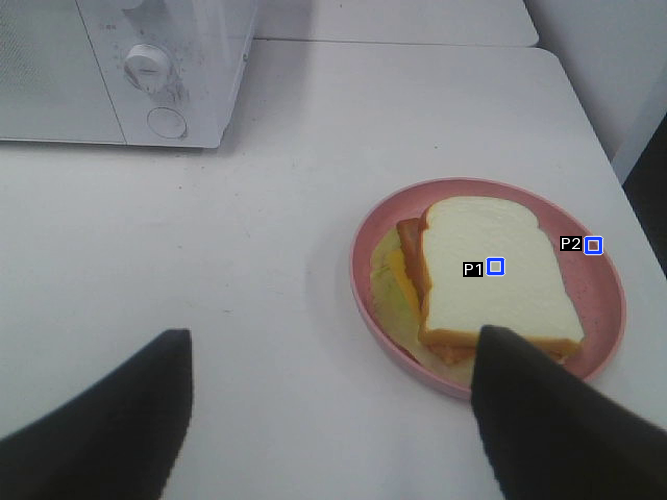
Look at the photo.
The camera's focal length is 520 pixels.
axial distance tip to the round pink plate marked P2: 28.5 centimeters
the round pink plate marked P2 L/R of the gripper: right
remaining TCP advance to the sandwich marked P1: 24.7 centimeters
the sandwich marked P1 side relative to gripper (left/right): right
